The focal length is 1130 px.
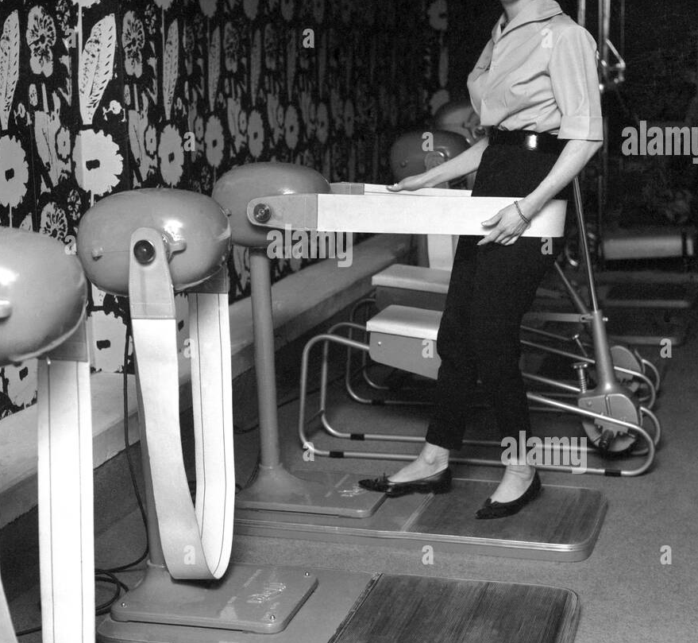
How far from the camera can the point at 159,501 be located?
8.02 feet

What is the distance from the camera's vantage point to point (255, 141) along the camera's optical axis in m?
5.18

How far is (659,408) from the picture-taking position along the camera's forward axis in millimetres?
4525

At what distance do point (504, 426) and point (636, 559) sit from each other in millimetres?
513

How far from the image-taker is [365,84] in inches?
261

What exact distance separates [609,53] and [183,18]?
3.26 m

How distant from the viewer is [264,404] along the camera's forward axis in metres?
3.32

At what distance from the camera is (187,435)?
3.74 metres

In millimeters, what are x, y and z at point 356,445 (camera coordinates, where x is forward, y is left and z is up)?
(4099, -25, -448)

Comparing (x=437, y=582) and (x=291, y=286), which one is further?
(x=291, y=286)

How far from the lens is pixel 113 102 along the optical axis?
3723 mm

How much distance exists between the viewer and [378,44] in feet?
22.5

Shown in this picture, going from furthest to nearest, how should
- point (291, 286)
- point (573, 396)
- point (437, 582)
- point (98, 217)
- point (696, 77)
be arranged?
point (696, 77) → point (291, 286) → point (573, 396) → point (437, 582) → point (98, 217)

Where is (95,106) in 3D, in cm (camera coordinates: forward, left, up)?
(373, 85, 72)

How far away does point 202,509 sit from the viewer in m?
2.72

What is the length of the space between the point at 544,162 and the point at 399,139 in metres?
1.96

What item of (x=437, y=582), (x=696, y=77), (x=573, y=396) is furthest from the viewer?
(x=696, y=77)

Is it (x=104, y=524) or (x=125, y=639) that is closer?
(x=125, y=639)

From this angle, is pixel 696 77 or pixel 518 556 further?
pixel 696 77

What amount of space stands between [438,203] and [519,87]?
646mm

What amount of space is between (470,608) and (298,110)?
3461 mm

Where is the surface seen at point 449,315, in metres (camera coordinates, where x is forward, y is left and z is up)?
(3.30, -0.29, 0.02)

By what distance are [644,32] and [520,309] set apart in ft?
13.4
